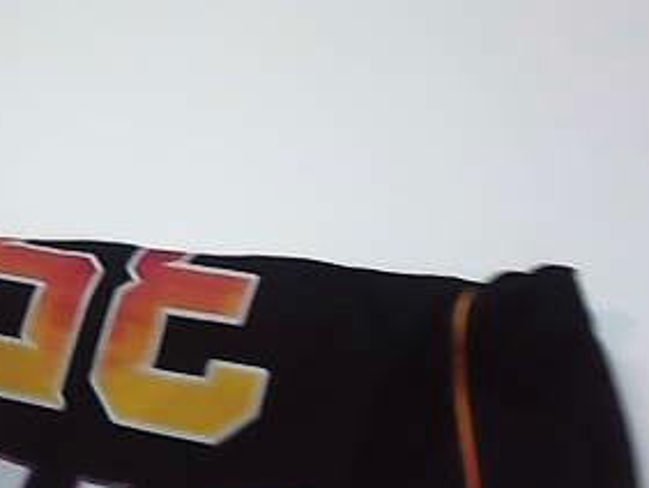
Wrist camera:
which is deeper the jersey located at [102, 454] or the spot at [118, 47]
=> The spot at [118, 47].
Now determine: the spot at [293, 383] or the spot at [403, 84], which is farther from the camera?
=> The spot at [403, 84].
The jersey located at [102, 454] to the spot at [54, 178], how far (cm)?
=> 15.7 cm.
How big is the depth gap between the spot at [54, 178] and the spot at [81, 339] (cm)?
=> 8.3 cm.
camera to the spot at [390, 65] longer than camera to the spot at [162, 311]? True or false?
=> True.
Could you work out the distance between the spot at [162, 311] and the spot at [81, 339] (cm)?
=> 3.5 cm.
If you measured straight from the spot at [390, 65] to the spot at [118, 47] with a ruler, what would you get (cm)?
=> 14.7 cm.
